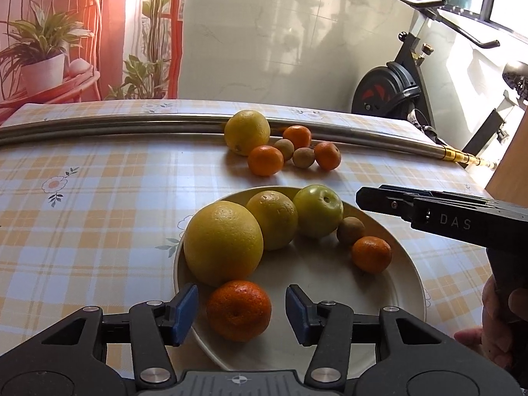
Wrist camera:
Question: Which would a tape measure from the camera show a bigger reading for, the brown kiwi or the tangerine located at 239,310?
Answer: the brown kiwi

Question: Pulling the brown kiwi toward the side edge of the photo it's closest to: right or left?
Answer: right

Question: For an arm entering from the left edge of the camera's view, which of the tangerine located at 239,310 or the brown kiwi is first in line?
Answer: the tangerine

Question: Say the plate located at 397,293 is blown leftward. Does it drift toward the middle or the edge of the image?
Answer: the middle

